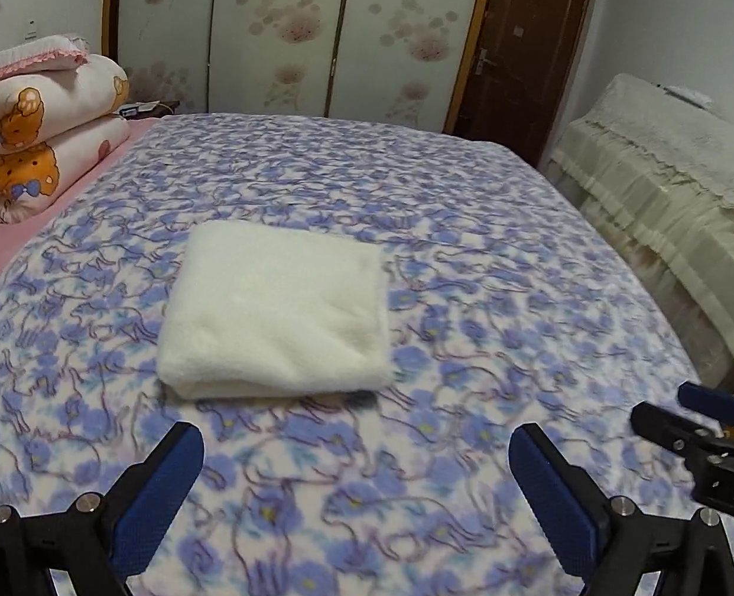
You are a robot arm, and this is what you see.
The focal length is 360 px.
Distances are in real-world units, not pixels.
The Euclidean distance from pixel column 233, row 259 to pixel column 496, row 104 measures 273.1 centimetres.
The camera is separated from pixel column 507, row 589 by 25.9 centimetres.
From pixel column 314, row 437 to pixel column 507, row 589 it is 27.0 centimetres.
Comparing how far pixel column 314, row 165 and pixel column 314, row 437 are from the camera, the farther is pixel column 314, row 165.
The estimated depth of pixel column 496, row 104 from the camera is 242.8 centimetres.
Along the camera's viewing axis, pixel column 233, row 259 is 45.2 centimetres out.
